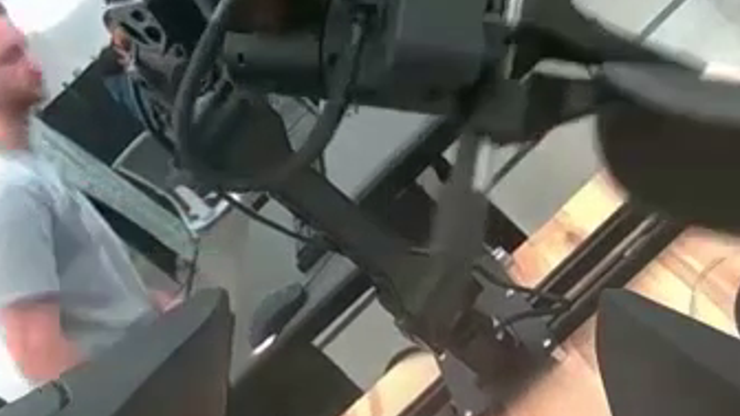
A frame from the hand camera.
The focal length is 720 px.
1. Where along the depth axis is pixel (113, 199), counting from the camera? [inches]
200.1 in
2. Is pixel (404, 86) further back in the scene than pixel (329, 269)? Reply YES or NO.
NO
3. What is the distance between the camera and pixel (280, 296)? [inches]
44.5 in
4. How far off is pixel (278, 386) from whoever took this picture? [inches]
44.5 in
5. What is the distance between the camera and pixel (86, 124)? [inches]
197.6 in
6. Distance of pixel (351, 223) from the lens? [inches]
25.4 in
